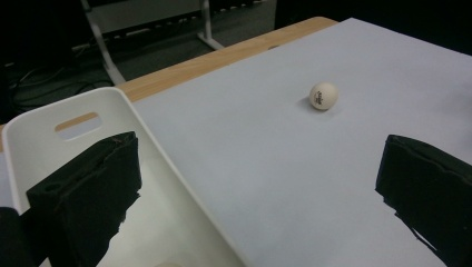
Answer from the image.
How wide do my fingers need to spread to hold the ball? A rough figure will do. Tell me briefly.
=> Probably around 0.04 m.
